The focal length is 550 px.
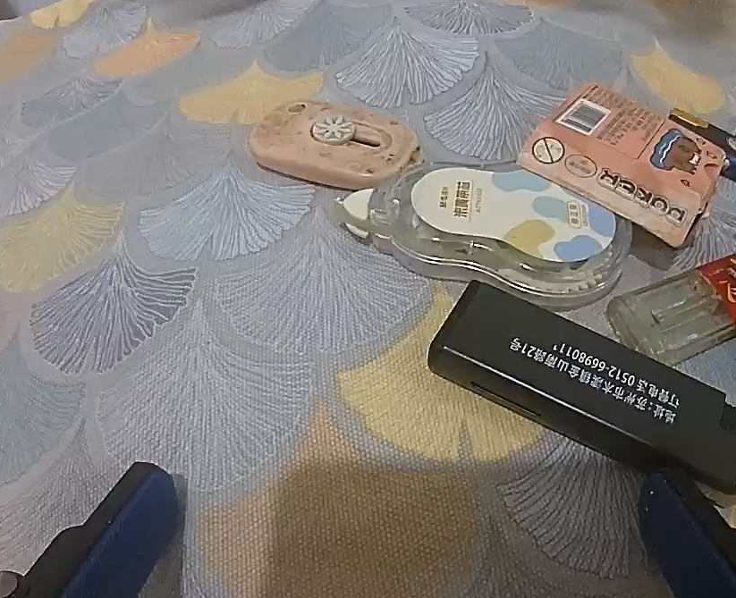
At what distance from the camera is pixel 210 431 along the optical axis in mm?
122

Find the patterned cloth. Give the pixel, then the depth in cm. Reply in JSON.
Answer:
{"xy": [69, 214], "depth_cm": 17.1}

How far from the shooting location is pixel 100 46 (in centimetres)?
25.4

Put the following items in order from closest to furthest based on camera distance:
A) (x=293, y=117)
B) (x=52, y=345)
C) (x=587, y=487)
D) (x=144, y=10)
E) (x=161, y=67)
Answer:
(x=587, y=487) < (x=52, y=345) < (x=293, y=117) < (x=161, y=67) < (x=144, y=10)

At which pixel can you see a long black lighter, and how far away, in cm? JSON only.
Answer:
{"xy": [597, 389], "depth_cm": 11.1}

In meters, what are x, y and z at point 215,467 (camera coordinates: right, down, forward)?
(-0.035, 0.037, 0.116)

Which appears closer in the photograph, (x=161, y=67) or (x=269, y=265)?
(x=269, y=265)

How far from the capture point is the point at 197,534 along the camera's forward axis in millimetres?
107

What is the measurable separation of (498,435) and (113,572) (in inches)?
3.35

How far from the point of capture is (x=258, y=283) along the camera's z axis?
0.485 ft

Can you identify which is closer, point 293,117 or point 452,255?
point 452,255

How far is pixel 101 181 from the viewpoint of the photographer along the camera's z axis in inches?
7.13

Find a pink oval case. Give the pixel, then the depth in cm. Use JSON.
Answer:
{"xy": [334, 139], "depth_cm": 17.0}

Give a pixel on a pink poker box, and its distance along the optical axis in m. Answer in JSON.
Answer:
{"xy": [623, 166], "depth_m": 0.143}

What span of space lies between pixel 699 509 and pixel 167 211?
166 millimetres

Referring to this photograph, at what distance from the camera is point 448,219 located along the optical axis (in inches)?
5.47

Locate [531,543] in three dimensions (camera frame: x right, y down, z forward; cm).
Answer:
(3.3, 5.1, 10.2)

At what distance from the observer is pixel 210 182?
0.175 meters

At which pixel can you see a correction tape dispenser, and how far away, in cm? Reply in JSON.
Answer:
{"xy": [498, 233], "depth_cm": 13.5}

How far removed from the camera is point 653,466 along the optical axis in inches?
4.14

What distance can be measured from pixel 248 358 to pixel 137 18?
23.1 cm

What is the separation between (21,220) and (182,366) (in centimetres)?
10.1
